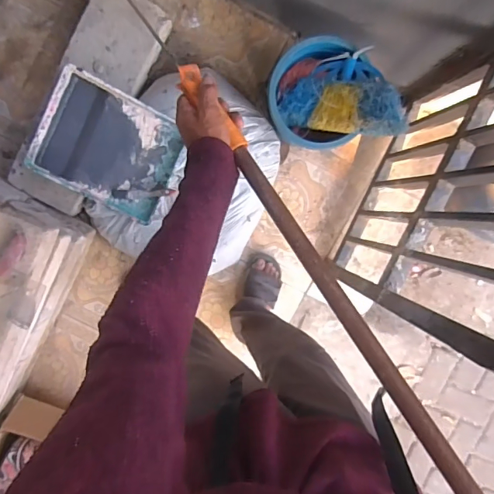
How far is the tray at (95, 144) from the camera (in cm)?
114.1
